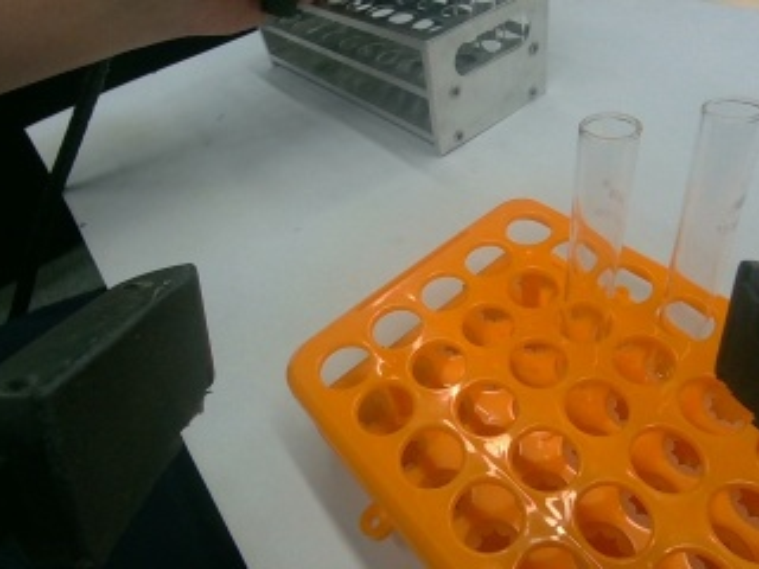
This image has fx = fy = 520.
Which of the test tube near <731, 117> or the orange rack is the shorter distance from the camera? test tube
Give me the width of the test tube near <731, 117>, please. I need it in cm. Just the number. 1.4
